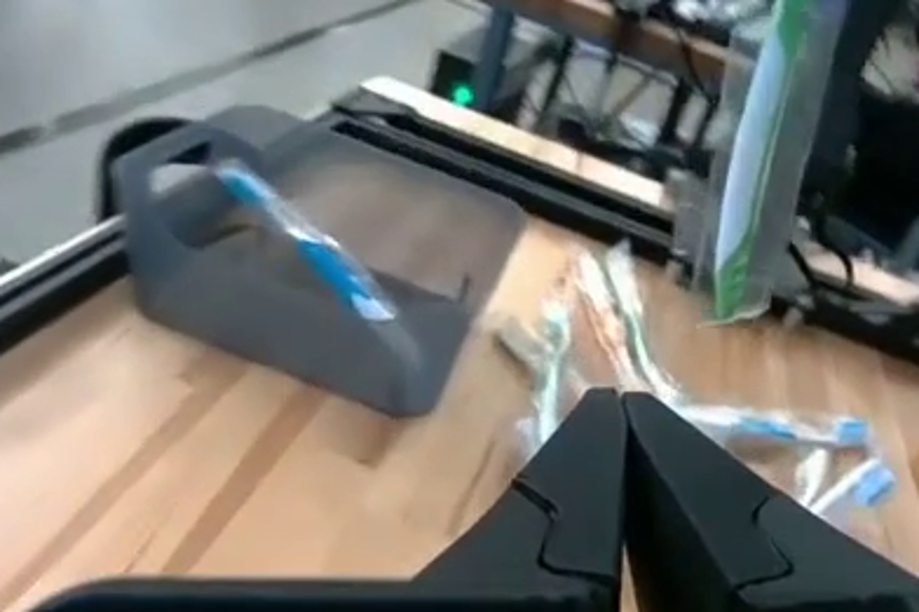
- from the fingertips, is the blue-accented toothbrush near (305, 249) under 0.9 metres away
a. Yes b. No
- a
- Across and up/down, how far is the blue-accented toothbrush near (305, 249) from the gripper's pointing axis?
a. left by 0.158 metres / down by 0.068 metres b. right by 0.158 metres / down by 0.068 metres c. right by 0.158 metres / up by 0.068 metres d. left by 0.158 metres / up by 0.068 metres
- a
